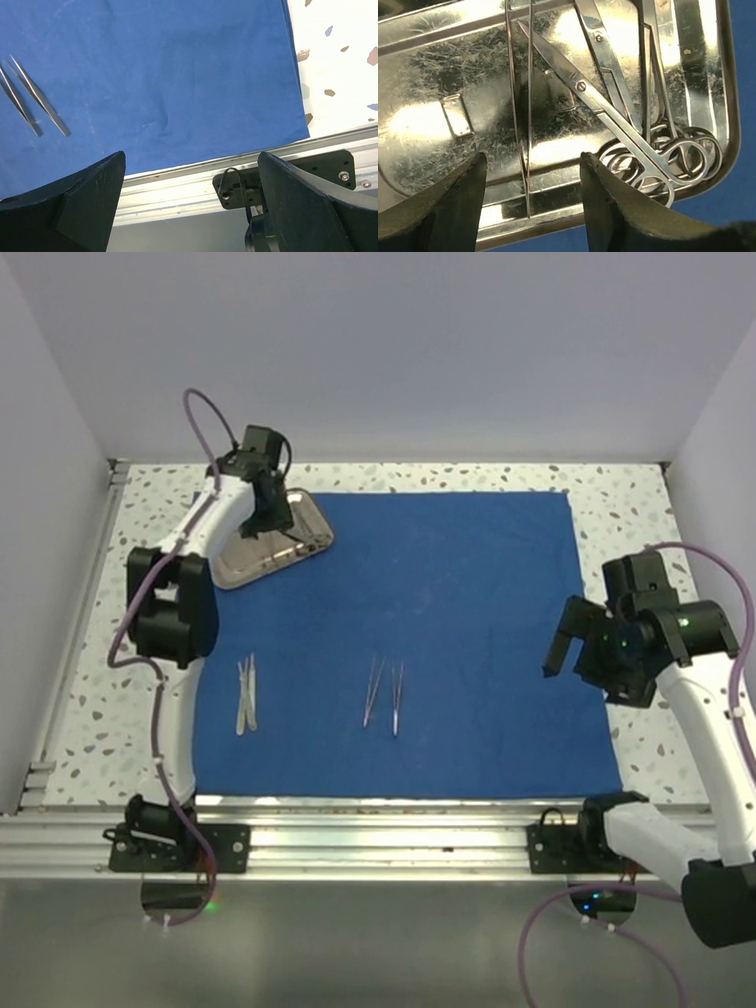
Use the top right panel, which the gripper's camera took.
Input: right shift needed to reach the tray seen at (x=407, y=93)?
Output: no
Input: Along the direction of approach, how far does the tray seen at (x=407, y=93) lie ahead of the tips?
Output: 42 mm
